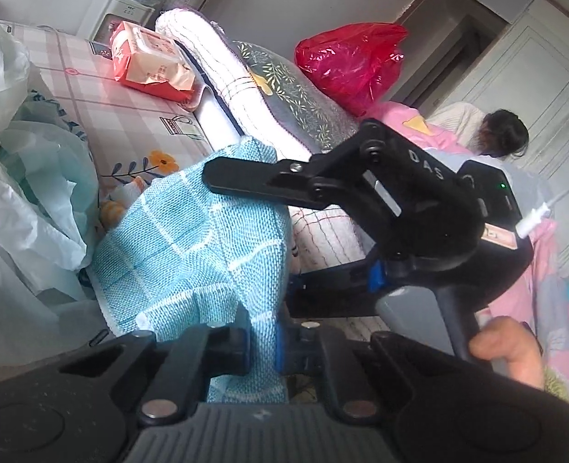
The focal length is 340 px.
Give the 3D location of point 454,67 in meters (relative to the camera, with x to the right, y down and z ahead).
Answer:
(2.110, -1.980, 3.465)

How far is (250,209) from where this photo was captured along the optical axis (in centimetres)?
14.2

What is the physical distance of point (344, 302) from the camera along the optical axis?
0.644ft

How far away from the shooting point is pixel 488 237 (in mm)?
149

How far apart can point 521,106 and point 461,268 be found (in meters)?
2.761

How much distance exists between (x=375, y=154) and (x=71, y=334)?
0.184 meters

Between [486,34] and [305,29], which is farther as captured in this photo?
[486,34]

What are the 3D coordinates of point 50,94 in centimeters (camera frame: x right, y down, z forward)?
(-17.2, -10.2, 19.6)

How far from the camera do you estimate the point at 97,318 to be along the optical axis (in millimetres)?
185

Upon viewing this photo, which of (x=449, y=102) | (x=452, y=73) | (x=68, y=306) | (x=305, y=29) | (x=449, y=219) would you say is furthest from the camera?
(x=452, y=73)

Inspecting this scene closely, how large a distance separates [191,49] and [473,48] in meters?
3.968

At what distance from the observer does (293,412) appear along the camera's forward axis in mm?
60

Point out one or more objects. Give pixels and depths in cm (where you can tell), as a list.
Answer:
- red bag (348, 59): 72.5 cm
- flowered tablecloth (111, 109): 35.6 cm
- light blue knitted towel (184, 247)
- red tissue pack (153, 59): 40.4 cm

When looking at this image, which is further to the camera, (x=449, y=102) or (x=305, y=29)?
(x=449, y=102)

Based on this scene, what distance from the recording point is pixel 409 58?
305.3cm

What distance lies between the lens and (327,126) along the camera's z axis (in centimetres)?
63.8

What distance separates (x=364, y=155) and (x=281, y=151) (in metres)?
0.331

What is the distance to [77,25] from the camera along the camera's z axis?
4.376ft
